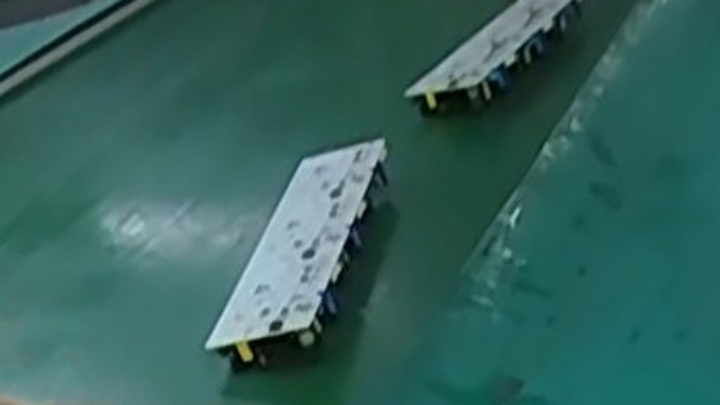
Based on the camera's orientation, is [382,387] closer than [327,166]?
Yes

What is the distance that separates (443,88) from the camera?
3.378 ft

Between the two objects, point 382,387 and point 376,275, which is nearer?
point 382,387

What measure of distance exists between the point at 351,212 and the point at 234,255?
3.10 inches

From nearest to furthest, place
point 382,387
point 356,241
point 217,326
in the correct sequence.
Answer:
point 382,387
point 217,326
point 356,241

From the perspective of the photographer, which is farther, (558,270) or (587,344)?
(558,270)

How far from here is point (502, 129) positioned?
106.0 centimetres

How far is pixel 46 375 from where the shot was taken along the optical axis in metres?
0.757

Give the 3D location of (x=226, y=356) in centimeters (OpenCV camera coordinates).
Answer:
(-7.4, 8.5, 73.2)

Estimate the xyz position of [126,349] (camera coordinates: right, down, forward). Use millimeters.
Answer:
(-134, 85, 766)

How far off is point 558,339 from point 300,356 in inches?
5.63

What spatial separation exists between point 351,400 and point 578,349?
0.407 feet

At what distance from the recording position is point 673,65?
3.351ft

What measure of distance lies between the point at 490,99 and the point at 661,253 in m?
0.278

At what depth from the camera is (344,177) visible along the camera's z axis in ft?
2.927

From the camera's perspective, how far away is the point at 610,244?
0.791 meters

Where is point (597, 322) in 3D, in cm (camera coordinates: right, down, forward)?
(13.0, 6.6, 71.5)

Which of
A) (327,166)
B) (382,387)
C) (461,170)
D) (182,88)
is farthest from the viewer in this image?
(182,88)

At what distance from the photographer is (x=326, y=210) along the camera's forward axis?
85.0cm

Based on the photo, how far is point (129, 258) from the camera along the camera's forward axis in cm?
86.7

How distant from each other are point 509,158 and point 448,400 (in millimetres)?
401

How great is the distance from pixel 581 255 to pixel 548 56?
15.35 inches

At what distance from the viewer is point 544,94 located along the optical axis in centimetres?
109.8
